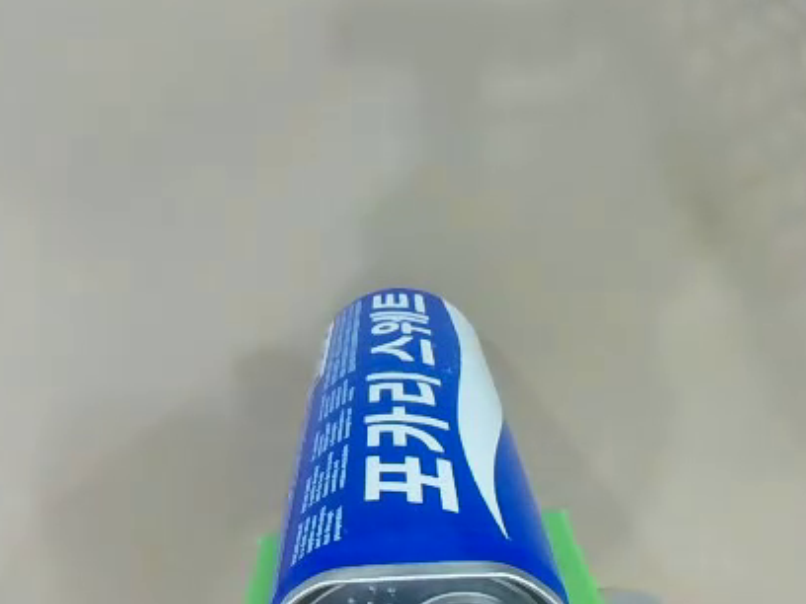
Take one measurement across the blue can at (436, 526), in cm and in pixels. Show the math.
Physical span ≈ 4.6 cm
Endpoints: (285, 526), (542, 526)
Span in the image = 542 - 285 = 257 px
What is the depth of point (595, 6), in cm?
21.6
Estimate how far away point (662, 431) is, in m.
0.258
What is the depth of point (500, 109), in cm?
22.6
